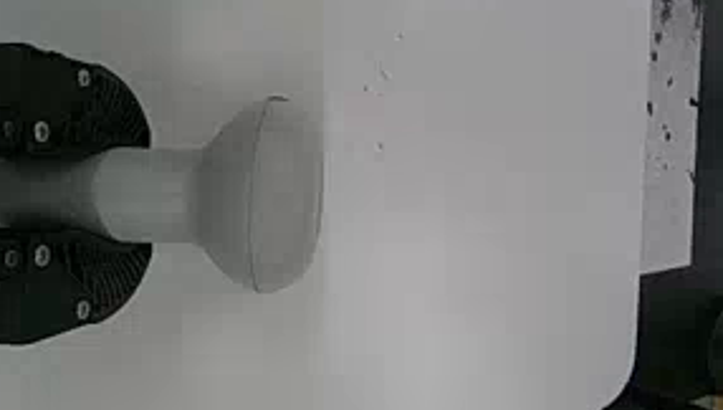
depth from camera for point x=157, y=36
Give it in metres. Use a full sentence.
In this image, the depth of point x=157, y=36 is roughly 0.222 m.
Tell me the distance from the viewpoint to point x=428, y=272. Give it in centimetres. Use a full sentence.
From the lens, point x=428, y=272 is about 30.6 cm away.
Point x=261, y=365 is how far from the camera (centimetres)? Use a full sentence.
Point x=261, y=365 sits 26.1 cm from the camera.
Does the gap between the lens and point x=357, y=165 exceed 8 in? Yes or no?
Yes.
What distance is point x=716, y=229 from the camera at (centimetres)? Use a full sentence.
Measured from the camera, point x=716, y=229 is 183.7 cm away.
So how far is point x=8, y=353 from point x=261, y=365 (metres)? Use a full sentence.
As the crow flies, point x=8, y=353 to point x=261, y=365 is 0.107 m.
